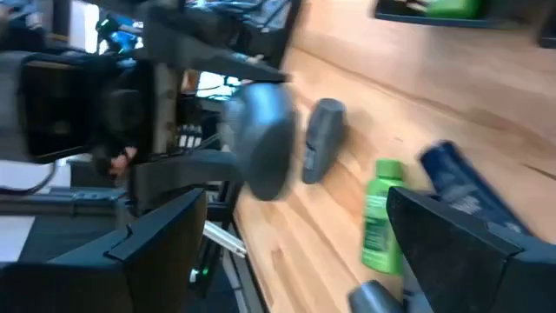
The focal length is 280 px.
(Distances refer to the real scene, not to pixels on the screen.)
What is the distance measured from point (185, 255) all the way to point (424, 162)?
0.631ft

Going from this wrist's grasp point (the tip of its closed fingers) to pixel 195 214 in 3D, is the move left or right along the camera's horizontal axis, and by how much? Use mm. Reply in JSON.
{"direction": "left", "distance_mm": 37}

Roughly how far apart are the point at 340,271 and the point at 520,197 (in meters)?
0.192

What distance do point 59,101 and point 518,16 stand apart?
0.896 feet

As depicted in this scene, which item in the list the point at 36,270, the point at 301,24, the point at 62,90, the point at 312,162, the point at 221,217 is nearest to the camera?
the point at 36,270

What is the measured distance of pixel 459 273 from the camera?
72mm

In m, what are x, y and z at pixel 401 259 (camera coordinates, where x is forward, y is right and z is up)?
(0.234, 0.104, -0.086)

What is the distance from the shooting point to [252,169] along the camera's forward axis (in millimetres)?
149

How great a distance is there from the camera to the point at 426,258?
0.277 ft

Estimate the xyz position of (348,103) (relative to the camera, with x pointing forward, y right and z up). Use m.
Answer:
(0.342, 0.087, 0.062)

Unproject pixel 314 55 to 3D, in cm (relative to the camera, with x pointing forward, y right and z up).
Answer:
(42.4, 5.6, 15.0)

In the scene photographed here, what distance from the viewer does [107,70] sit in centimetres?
16.2

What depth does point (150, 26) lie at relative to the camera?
0.463 ft

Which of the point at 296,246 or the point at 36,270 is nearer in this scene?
the point at 36,270

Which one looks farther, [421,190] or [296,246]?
[296,246]

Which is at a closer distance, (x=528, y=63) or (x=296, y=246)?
(x=528, y=63)

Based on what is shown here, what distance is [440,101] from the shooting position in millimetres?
238

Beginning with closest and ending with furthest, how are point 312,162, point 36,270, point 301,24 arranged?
point 36,270, point 312,162, point 301,24

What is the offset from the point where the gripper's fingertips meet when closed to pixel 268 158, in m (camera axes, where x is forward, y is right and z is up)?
(0.038, -0.015, 0.017)

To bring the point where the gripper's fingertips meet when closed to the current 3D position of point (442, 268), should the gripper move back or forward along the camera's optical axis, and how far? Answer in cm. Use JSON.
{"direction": "back", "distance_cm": 3.1}

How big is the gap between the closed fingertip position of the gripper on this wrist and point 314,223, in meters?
0.275

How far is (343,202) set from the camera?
328mm

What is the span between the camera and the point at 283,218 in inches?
17.39

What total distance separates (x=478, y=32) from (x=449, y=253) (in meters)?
0.217

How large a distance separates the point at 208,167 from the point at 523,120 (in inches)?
8.09

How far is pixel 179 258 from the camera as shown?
0.272ft

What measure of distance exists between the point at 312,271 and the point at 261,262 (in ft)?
0.501
